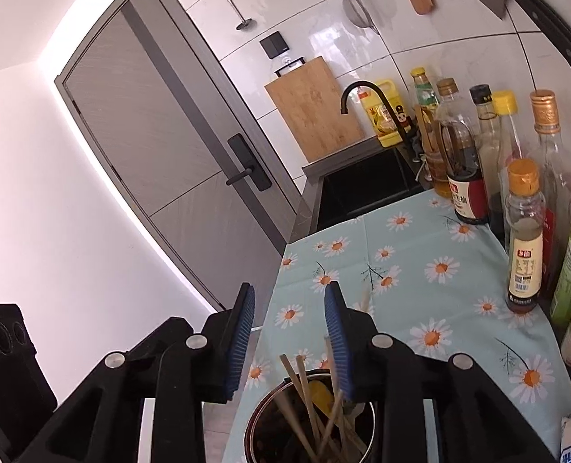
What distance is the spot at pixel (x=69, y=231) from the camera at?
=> Approximately 109.8cm.
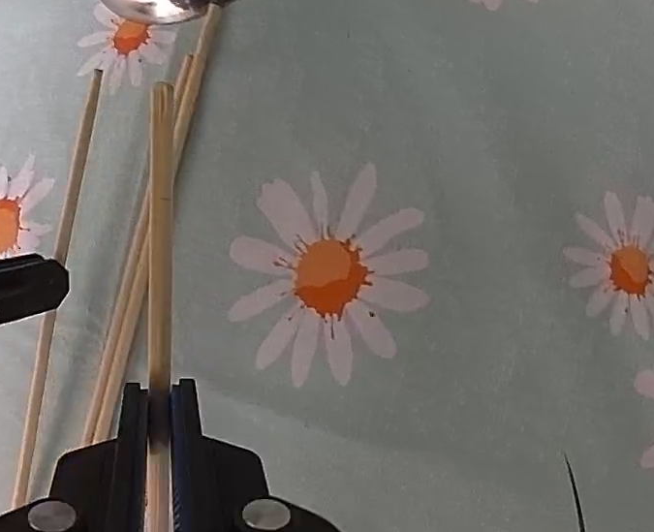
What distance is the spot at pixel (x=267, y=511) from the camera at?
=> Approximately 8.4cm.
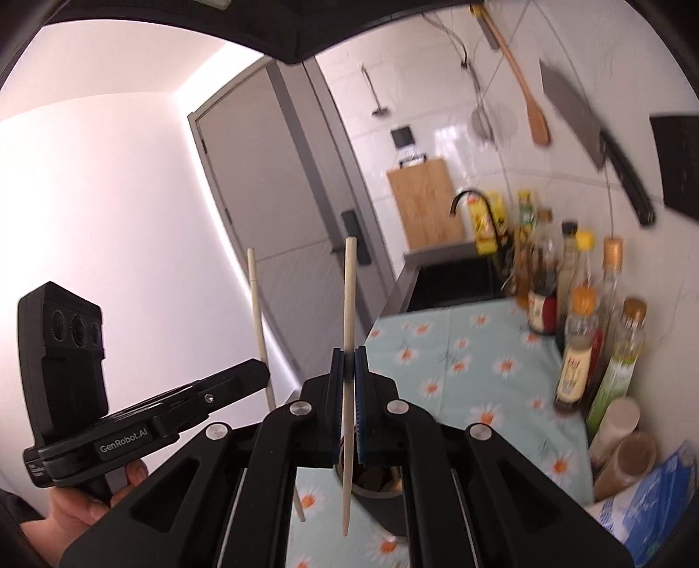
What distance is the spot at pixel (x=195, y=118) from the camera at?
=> Approximately 125.9cm.
